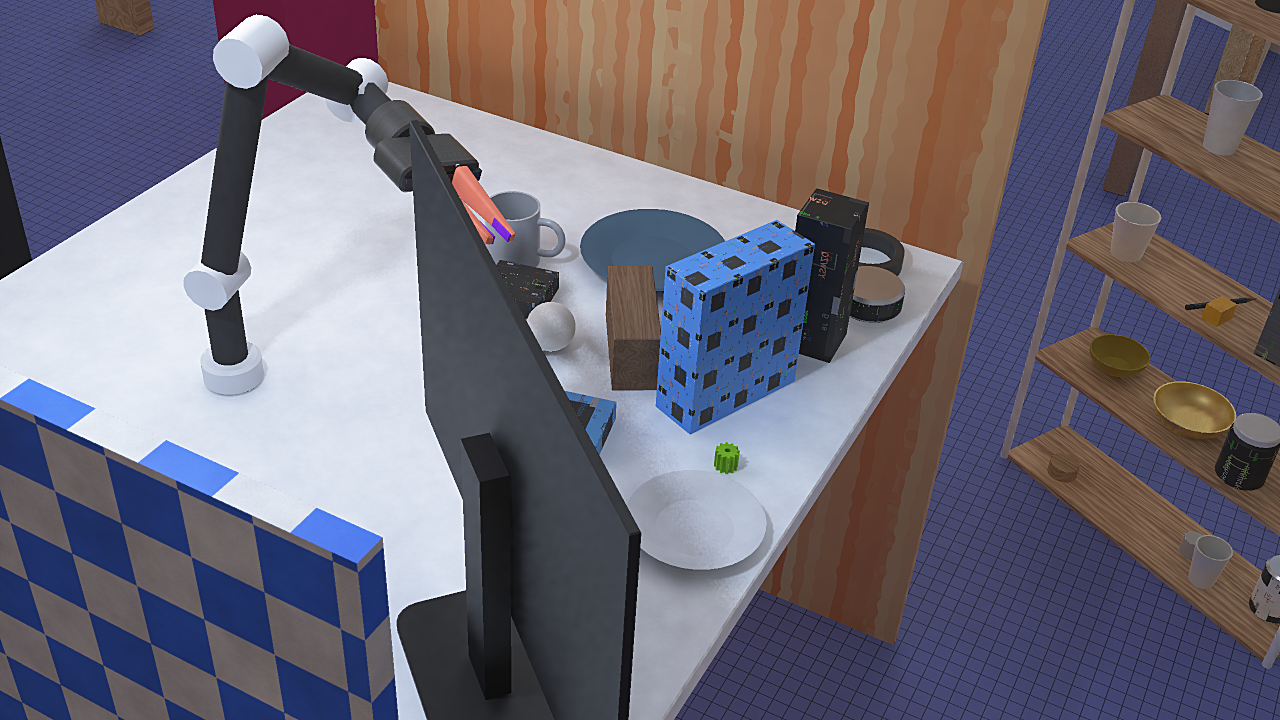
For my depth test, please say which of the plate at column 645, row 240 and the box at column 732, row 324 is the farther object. The plate
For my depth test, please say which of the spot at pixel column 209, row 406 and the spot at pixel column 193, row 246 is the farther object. The spot at pixel column 193, row 246
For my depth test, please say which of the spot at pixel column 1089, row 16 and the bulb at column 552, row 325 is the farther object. The spot at pixel column 1089, row 16
